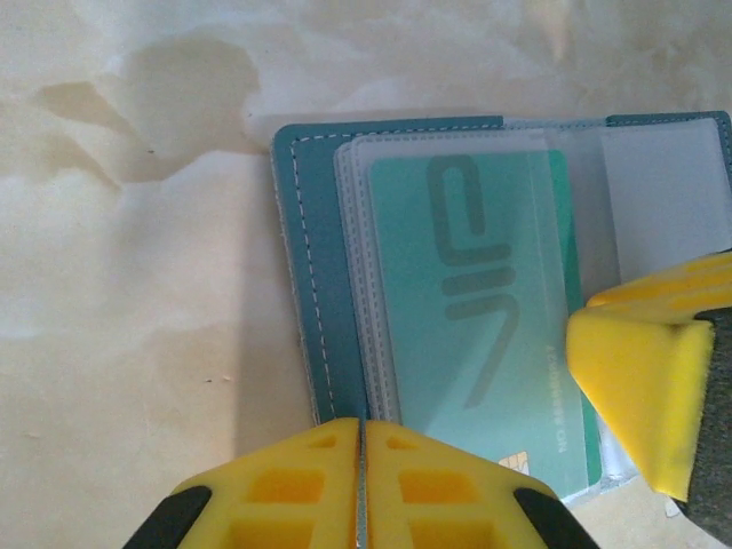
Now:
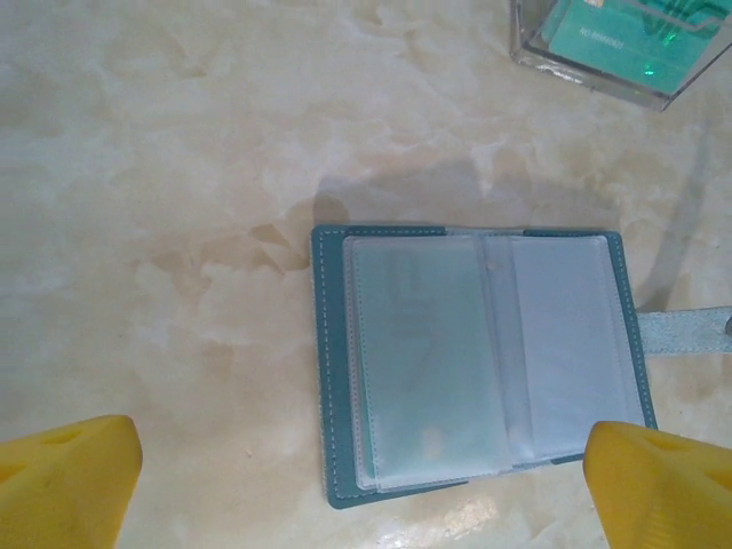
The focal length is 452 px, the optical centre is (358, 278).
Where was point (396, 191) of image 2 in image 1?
[352, 41]
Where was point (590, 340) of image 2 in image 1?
hidden
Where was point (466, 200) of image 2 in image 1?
[474, 70]
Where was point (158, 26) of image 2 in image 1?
out of view
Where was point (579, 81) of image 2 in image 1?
out of view
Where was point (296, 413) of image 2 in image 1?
[148, 467]
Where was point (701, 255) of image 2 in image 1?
out of view
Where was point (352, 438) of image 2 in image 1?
hidden
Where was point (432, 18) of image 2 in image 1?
out of view
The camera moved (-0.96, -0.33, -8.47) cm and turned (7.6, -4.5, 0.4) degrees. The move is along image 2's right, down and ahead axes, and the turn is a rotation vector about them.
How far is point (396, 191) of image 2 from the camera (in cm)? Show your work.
Match in image 1: (352, 41)
Lens distortion: small
Corrected for the turn = (352, 41) rotated by (-7.6, 4.5, -0.4) degrees = (386, 112)
Shift in y = 112 - 191 = -79 px
Pixels from centre = 112 - 278 = -166 px
Depth = (focal length · move down - pixels from centre · move ahead) / shift = (452 · (-0.33) - (-166) · (-8.47)) / (-79) = (-149.16 - 1406.02) / (-79) = -1555.18 / (-79) = 19.7 cm
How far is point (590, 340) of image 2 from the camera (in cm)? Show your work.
Match in image 1: hidden, so can't triangulate
Estimated depth ≈ 20.3 cm
